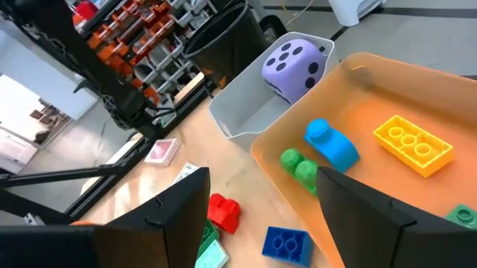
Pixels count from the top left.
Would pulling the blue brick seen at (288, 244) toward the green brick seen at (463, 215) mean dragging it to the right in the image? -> Yes
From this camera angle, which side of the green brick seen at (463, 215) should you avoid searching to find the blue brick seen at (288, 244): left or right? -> Right
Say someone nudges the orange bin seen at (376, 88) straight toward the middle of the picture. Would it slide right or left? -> Left
